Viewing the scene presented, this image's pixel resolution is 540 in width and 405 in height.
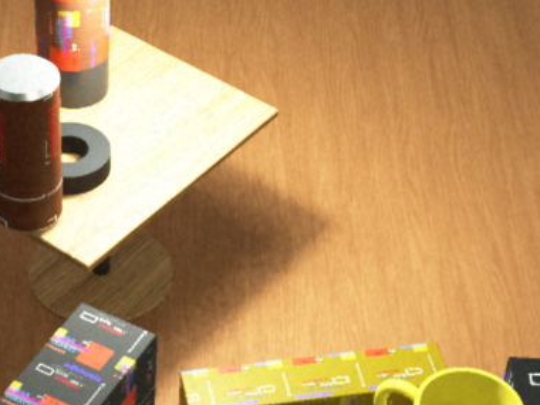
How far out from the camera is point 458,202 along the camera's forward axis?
4.806 ft

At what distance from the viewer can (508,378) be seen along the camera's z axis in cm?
126.5

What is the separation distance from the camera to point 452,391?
119.9 centimetres

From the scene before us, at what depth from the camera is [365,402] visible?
1.238 meters

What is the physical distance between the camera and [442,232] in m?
1.432

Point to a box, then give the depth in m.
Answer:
(300, 392), 1.224 m

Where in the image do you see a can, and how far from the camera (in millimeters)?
(24, 142), 1094 millimeters

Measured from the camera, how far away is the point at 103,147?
1.209 metres

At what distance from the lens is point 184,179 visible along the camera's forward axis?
121.6 centimetres

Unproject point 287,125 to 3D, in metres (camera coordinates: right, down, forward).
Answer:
(0.018, -0.076, 1.532)

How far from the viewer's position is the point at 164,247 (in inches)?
54.36
